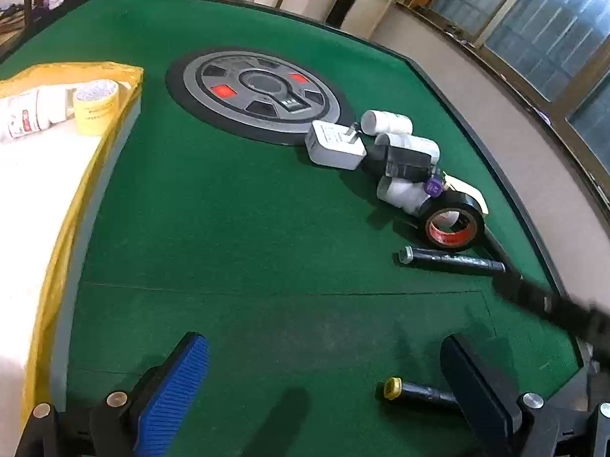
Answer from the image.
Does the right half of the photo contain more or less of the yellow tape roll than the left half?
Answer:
less
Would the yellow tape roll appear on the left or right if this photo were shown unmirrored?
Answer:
left
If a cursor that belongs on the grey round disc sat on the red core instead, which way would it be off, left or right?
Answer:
right
